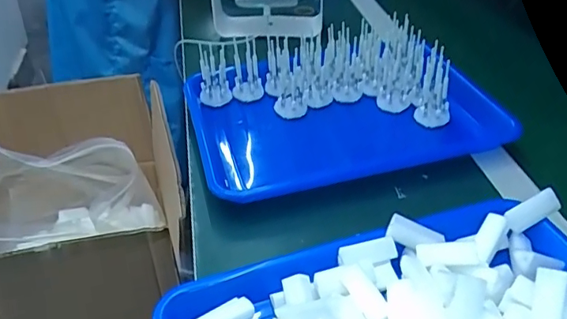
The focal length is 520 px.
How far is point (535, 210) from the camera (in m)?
0.426
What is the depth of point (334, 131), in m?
0.548
